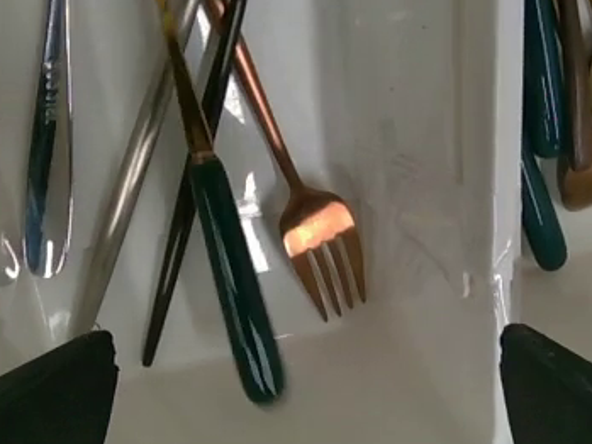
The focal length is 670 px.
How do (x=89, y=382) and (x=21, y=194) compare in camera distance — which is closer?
(x=89, y=382)

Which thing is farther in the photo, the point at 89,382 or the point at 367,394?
the point at 367,394

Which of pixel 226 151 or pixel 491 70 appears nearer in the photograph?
pixel 491 70

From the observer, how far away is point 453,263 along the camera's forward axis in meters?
0.195

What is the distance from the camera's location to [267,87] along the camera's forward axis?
0.761ft

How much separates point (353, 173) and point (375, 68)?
4.3cm

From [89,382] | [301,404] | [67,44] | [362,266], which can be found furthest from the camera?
[362,266]

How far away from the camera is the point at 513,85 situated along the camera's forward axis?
16.3 cm

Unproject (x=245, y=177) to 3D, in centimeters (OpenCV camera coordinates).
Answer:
(-1.8, -1.6, 24.0)

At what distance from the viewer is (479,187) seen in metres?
0.175

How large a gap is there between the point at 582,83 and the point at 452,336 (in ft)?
0.402

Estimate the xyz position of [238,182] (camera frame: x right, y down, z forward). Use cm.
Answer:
(-2.0, -1.4, 23.9)

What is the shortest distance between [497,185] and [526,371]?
0.058 meters

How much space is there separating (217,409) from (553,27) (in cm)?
18.6

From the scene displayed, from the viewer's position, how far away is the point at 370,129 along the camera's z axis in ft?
0.733

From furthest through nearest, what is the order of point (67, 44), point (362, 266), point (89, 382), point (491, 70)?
point (362, 266)
point (67, 44)
point (491, 70)
point (89, 382)

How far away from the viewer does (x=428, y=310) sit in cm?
21.5

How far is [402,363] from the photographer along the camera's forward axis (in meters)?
0.236

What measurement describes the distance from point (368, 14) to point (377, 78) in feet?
0.064

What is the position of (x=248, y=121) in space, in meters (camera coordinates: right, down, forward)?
(-0.016, -0.034, 0.234)

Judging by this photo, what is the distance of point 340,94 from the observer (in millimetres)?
235

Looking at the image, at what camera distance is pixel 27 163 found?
0.218m

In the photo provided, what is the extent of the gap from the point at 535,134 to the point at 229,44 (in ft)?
0.415
